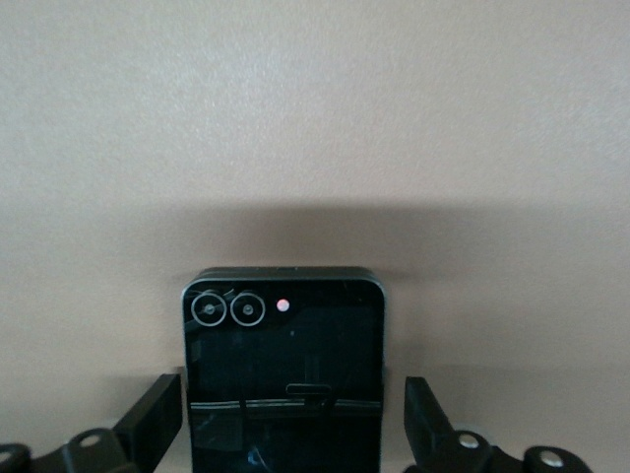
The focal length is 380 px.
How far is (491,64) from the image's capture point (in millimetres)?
132

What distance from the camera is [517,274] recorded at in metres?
0.15

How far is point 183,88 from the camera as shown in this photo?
0.430ft

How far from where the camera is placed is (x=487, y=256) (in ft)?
0.48

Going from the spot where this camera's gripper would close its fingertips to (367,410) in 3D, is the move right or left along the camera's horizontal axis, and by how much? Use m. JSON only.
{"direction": "right", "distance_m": 0.028}

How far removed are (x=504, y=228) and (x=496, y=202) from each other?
0.034ft

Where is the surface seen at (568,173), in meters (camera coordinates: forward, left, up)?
(0.140, -0.093, 0.025)

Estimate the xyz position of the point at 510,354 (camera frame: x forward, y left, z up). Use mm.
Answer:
(154, -78, -46)

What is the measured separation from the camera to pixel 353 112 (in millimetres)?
134

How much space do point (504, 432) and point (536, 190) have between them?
10.2cm

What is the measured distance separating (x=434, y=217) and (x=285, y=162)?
58 millimetres

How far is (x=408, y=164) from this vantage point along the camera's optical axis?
138 mm

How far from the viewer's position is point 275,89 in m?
0.13

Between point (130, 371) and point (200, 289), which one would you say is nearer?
point (200, 289)

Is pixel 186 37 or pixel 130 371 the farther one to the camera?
pixel 130 371

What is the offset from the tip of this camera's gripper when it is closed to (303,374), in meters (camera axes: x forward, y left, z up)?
(-0.030, -0.005, 0.015)

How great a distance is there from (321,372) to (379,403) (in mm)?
25

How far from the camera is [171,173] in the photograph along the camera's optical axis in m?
0.14

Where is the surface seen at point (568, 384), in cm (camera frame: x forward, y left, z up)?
(15.7, -10.4, -6.0)

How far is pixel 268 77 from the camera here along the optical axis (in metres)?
0.13

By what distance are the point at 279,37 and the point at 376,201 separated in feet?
0.21

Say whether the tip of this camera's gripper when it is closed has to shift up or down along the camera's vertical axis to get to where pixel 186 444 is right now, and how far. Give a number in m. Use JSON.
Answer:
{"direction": "down", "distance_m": 0.023}

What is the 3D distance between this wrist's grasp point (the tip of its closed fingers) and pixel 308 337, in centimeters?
4.4

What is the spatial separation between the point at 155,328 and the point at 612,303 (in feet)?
0.59

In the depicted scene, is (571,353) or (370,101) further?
(571,353)
